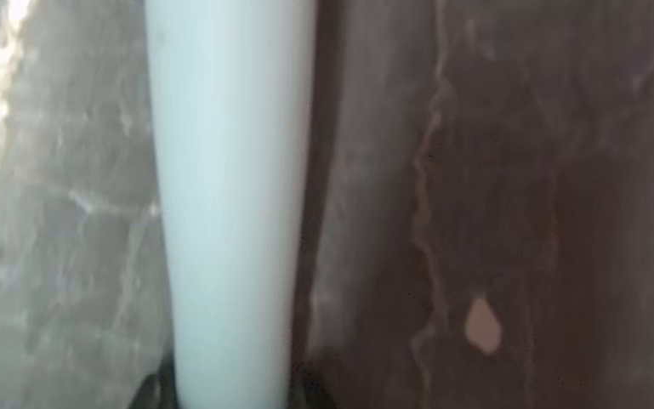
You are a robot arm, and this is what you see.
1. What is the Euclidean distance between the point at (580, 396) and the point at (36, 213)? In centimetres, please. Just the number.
10.0
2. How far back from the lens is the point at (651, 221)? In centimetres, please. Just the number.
11.6
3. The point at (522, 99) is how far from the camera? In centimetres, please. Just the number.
10.7
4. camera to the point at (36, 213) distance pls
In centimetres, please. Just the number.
9.2
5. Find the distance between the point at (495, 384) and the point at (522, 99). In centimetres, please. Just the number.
4.7
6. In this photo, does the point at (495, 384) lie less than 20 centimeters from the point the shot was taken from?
yep
